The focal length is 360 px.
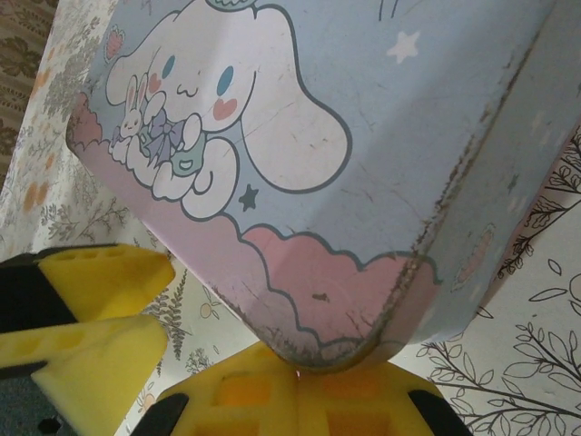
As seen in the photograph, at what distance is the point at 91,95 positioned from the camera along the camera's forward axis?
149 millimetres

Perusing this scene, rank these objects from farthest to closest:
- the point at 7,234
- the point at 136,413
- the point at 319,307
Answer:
the point at 7,234 > the point at 136,413 > the point at 319,307

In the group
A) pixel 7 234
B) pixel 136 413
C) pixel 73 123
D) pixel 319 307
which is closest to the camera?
pixel 319 307

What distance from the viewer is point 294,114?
74 mm

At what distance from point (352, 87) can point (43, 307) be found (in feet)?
0.608

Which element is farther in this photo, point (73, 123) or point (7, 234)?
point (7, 234)

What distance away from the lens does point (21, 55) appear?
1.959 feet

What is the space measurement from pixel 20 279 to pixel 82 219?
160 millimetres

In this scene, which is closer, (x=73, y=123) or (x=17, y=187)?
(x=73, y=123)

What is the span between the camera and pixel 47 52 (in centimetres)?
53.5

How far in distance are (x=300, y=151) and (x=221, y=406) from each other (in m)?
0.049

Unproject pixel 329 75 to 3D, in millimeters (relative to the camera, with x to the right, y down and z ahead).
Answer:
(7, -28, 70)

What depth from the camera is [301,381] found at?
0.221 feet

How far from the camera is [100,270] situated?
179 mm

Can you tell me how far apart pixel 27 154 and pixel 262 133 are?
20.99 inches

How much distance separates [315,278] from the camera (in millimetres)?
63

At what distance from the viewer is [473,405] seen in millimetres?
106

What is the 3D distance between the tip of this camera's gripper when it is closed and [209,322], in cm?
10.3

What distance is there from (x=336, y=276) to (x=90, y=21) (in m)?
0.521

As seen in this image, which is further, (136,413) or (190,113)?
(136,413)

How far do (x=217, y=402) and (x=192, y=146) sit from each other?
0.202 feet

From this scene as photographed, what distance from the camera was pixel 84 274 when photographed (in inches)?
6.96

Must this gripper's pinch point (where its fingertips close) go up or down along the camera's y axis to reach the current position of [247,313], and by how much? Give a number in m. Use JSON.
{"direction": "up", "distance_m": 0.017}

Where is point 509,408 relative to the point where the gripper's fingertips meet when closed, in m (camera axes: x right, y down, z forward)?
(0.061, 0.019, 0.007)

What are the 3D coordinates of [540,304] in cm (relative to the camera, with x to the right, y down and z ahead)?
(7.2, 2.5, 10.2)

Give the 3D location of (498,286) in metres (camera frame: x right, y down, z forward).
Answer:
(0.064, 0.021, 0.109)

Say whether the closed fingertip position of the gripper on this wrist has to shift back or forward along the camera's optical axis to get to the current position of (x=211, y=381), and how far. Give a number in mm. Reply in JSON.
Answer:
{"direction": "back", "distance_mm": 25}
